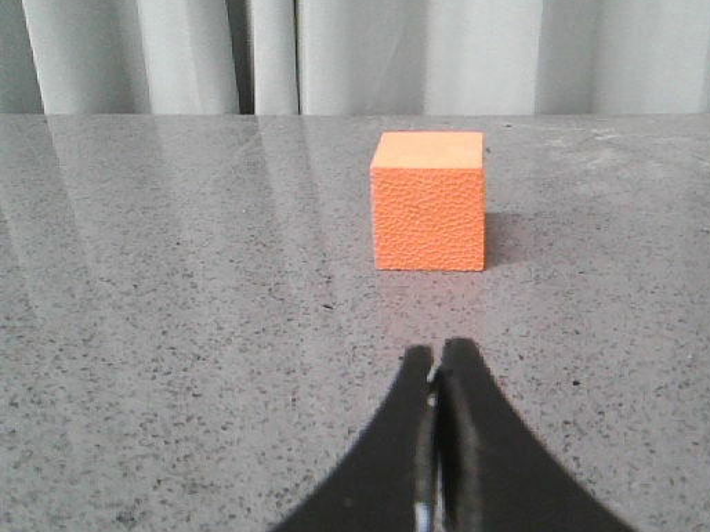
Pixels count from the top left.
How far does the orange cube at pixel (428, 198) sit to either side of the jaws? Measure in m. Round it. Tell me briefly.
From here, 0.01 m left.
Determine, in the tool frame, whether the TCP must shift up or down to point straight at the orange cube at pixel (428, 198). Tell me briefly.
It's down.
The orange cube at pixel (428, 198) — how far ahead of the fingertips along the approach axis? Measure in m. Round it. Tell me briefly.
0.24 m ahead.
